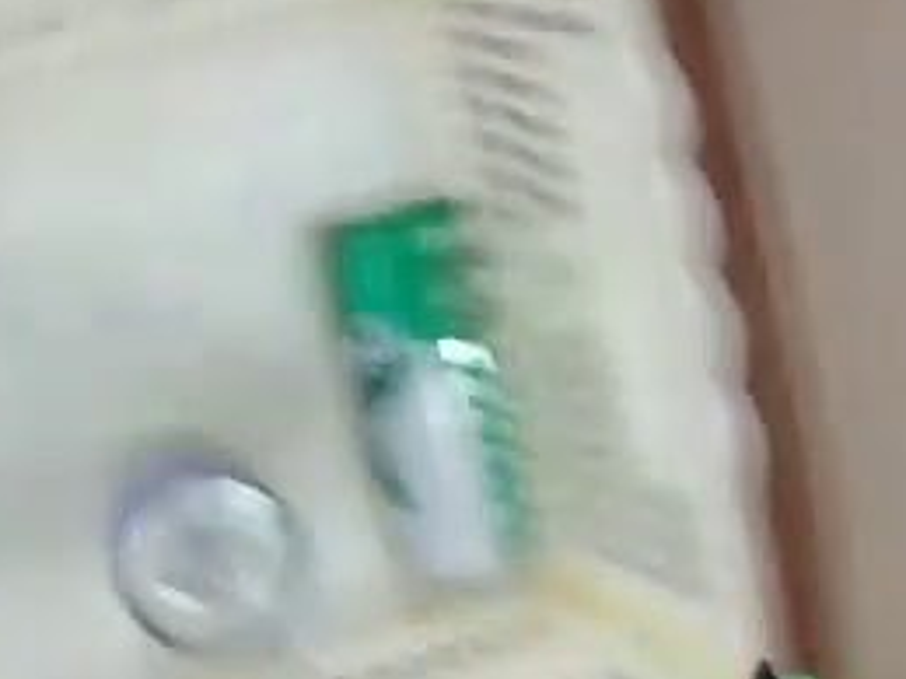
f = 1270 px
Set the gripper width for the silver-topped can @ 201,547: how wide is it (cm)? 4.9
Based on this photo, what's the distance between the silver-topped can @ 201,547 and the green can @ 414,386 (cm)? 11.8
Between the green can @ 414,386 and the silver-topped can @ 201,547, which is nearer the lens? silver-topped can
